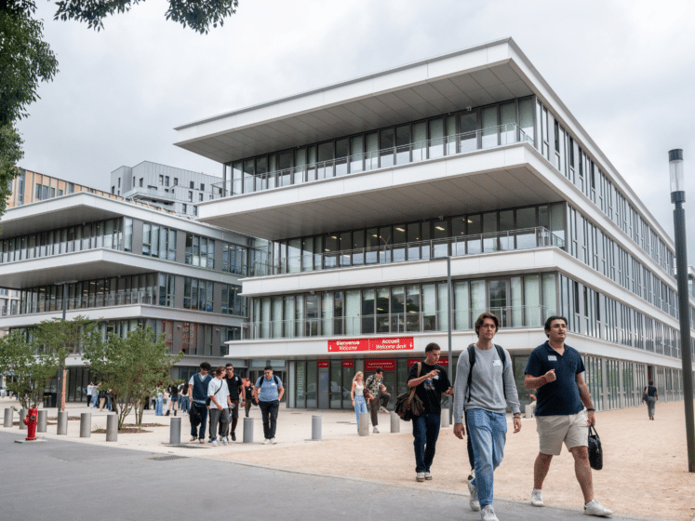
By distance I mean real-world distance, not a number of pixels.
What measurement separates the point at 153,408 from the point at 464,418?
3719 cm

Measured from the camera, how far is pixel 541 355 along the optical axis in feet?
24.1

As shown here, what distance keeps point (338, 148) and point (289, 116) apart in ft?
11.9

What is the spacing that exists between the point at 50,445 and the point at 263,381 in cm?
490

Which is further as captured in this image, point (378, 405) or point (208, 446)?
point (378, 405)

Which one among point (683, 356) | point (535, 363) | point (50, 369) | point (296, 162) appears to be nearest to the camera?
point (535, 363)

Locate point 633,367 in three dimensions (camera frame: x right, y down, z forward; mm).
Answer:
(18556, 6980, 45411)

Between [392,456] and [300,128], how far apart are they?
26.1 meters

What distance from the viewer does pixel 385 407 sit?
118ft

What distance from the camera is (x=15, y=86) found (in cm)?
978

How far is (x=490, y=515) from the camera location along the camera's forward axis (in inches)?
264

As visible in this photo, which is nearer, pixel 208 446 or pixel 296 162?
pixel 208 446

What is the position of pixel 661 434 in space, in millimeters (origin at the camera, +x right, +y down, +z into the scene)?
(8596, 4782, 19144)

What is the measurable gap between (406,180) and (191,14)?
24.2 meters

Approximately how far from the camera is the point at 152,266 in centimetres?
4956

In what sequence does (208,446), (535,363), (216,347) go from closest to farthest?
(535,363)
(208,446)
(216,347)

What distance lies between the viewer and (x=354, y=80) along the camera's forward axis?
32815 mm

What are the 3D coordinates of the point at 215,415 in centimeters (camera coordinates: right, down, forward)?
(-293, 344, 1577)

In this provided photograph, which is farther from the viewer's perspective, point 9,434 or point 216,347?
point 216,347

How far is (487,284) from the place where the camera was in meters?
32.9

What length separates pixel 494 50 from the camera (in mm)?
29024

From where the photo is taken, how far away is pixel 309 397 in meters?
40.2

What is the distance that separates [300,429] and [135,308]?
2948 cm
